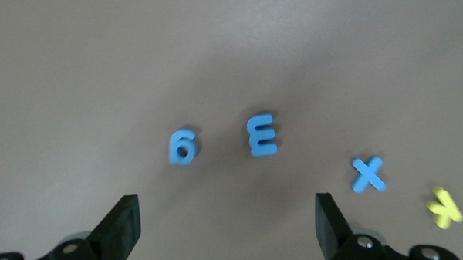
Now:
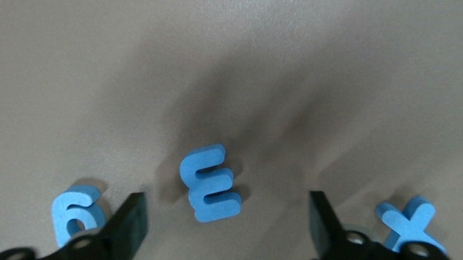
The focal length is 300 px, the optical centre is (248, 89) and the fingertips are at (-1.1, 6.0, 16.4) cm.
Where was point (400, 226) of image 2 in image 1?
[362, 168]
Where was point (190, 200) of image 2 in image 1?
[249, 142]
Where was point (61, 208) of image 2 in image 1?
[175, 139]
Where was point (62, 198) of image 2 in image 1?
[176, 134]
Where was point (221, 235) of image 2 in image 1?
[264, 164]
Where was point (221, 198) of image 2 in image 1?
[267, 143]
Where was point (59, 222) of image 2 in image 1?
[173, 148]
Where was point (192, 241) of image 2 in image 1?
[247, 167]
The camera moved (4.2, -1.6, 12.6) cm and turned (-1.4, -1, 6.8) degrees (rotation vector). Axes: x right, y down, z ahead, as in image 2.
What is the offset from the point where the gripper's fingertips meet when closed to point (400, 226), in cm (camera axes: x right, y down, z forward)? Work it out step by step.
Same point in image 1: (362, 168)
Lens distortion: small
Without the rotation = (362, 168) rotated by (1.4, 1, -6.8) degrees = (376, 146)
Parallax in y = 146 - 226 = -80 px
Pixels from centre = 146 - 89 = 57 px
Depth = (focal length * move down - pixels from centre * move ahead) / parallax = (300 * (-1.6) - 57 * 12.6) / (-80) = (-480 - 718.2) / (-80) = -1198.2 / (-80) = 15.0 cm
Right of the camera ≈ 7.7 cm
Down from the camera ≈ 7.0 cm
From the fingertips = (right, down, depth) - fingertips = (7.7, 7.0, 15.0) - (-1.1, 6.0, 16.4) = (8.8, 1.0, -1.4) cm
Between the fingers? no
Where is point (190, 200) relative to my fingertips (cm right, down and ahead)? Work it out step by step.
Same point in image 1: (249, 142)
Lens distortion: small
Without the rotation = (249, 142) rotated by (1.4, 1, -6.8) degrees = (260, 134)
Parallax in x = 260 - 190 = 70 px
Pixels from centre = 260 - 248 = 12 px
Depth = (focal length * move right - pixels from centre * move ahead) / parallax = (300 * 4.2 - 12 * 12.6) / 70 = (1260 - 151.2) / 70 = 1108.8 / 70 = 15.8 cm
Right of the camera = (x - centre x) * depth / focal length = (190 - 248) * 15.8 / 300 = -3.1 cm
Down from the camera = (y - centre y) * depth / focal length = (200 - 89) * 15.8 / 300 = 5.8 cm
From the fingertips = (right, down, depth) - fingertips = (-3.1, 5.8, 15.8) - (-1.1, 6.0, 16.4) = (-2.0, -0.2, -0.6) cm
Between the fingers? maybe
